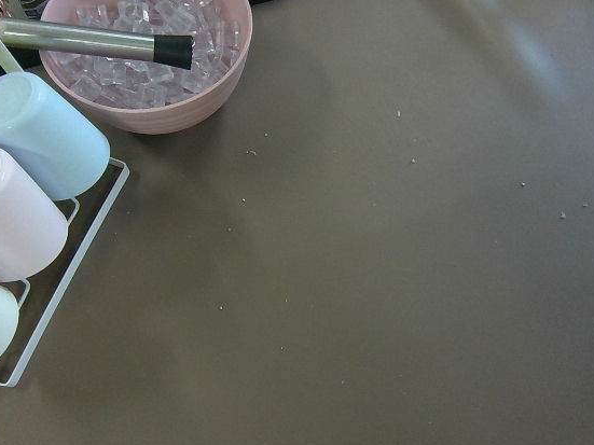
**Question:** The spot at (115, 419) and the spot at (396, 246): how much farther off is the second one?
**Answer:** 2.8 in.

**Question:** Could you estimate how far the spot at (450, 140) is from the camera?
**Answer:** 21.3 in.

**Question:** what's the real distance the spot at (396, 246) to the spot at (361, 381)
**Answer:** 5.2 in.

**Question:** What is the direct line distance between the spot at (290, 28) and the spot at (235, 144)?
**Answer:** 6.8 in.

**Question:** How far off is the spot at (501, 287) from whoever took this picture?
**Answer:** 18.9 in.

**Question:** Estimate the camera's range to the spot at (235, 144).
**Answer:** 20.8 in.

